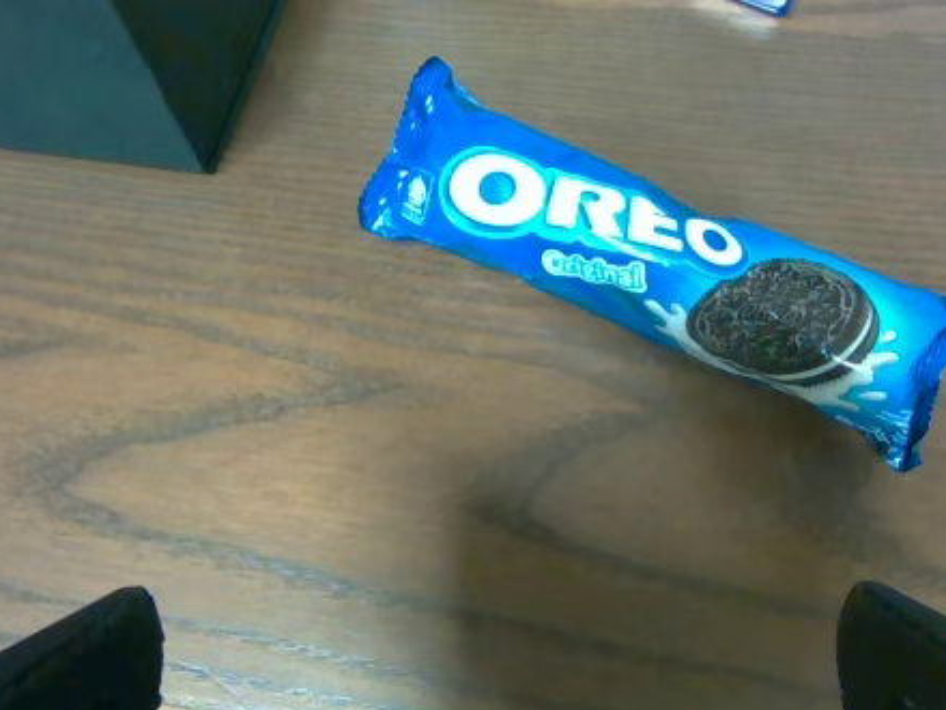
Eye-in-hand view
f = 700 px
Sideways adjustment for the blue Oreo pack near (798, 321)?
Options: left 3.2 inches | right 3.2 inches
right 3.2 inches
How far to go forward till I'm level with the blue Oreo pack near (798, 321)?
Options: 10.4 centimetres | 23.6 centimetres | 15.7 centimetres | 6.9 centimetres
10.4 centimetres
